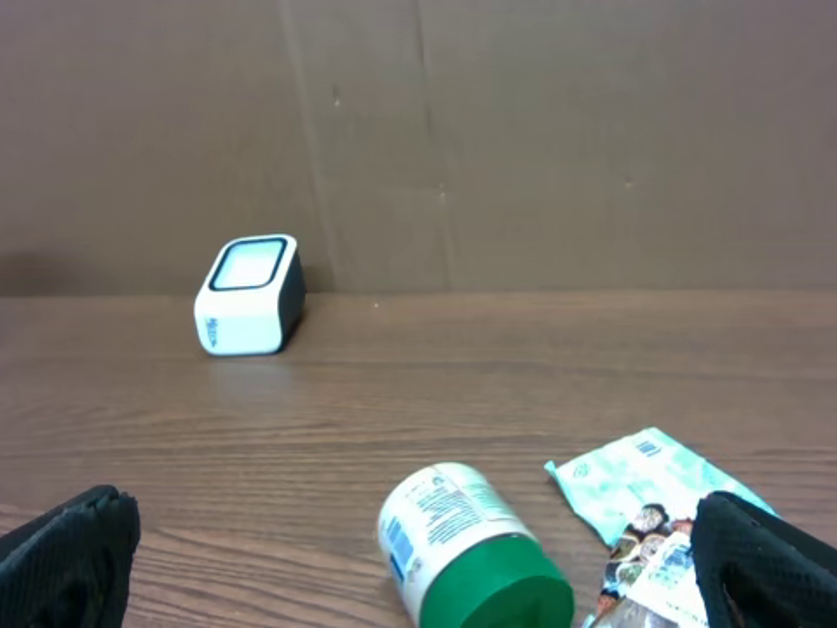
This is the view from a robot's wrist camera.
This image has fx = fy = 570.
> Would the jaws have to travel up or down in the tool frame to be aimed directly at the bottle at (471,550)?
down
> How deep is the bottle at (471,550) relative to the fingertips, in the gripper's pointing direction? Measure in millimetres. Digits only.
98
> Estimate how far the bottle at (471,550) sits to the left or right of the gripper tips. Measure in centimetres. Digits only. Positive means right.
1.8
